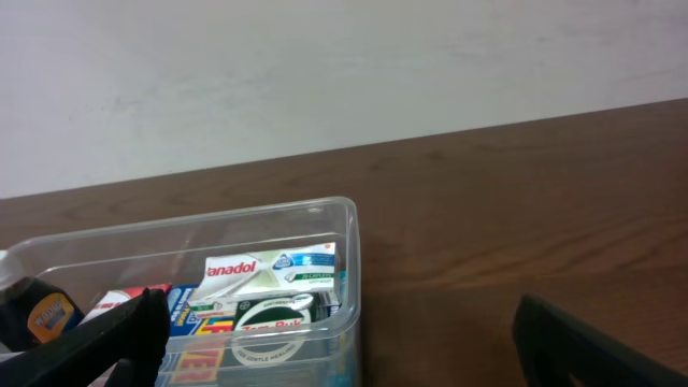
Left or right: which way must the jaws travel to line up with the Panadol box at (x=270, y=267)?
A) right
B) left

B) left

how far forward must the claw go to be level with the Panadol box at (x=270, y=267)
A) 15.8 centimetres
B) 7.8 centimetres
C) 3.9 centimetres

A) 15.8 centimetres

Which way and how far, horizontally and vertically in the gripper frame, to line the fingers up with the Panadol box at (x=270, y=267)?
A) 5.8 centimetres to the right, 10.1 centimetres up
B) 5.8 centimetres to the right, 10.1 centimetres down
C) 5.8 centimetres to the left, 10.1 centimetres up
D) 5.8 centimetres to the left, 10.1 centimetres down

D) 5.8 centimetres to the left, 10.1 centimetres down

